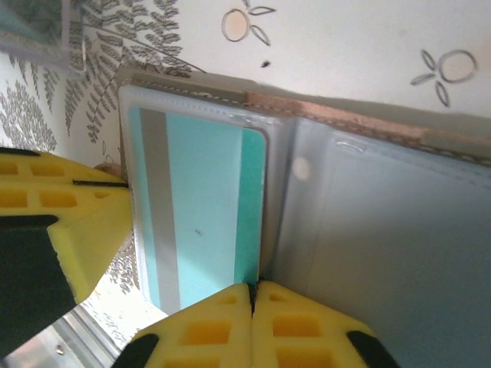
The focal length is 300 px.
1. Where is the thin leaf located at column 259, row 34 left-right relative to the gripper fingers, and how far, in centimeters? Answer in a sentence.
Lining my fingers up with the thin leaf located at column 259, row 34 takes a sideways move of 0.2 centimetres to the right.
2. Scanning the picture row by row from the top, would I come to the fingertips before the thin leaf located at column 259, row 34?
No.
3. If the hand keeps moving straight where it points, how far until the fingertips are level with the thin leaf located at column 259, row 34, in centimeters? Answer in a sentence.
Counting only the direction the gripper points, the thin leaf located at column 259, row 34 is ahead of the jaw tips by 1.5 centimetres.
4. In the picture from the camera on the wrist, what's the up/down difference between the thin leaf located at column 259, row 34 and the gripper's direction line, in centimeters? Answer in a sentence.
The up/down move of the end effector in its own frame that lines it up with the thin leaf located at column 259, row 34 is 7.4 centimetres up.
